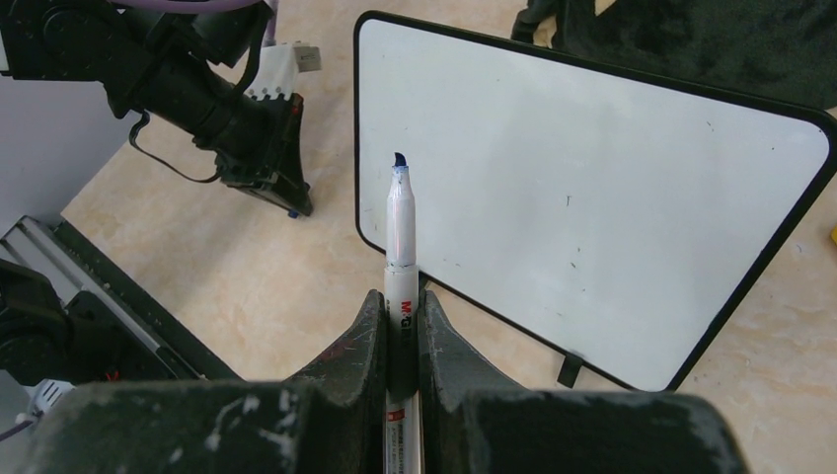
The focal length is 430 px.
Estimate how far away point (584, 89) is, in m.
0.238
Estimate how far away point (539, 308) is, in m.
0.330
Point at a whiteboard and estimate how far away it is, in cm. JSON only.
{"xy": [611, 187], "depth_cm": 25.4}
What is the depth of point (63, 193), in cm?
64.2
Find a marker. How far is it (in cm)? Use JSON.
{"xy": [402, 271], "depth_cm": 12.0}
